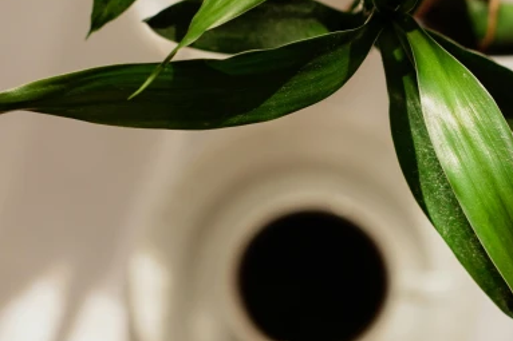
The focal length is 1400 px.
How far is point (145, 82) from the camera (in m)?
0.33
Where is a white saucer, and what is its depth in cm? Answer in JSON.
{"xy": [204, 290], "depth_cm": 58.9}
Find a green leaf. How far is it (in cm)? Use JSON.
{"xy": [506, 214], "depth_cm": 32.7}
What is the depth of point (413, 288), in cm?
58.1
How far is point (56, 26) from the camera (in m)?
0.60
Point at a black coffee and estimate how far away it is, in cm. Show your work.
Pixel: (312, 281)
Edges: (239, 269), (386, 293)
Apparent span = √((386 − 239)² + (293 − 269)²) = 149 px
Physical span ≈ 6.1 cm
Depth = focal length × physical span / apparent span = 1400 × 6.1 / 149 = 57.3 cm
